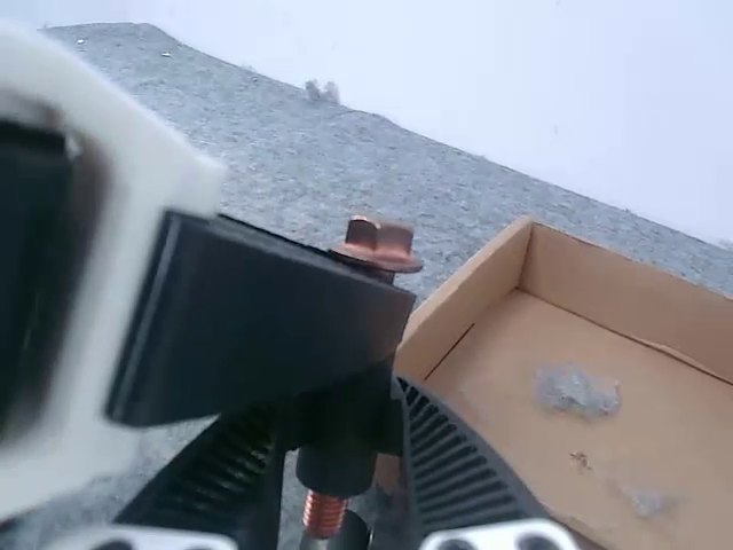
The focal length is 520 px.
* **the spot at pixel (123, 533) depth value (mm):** 70
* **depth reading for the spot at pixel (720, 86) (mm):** 318
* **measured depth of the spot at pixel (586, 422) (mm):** 219
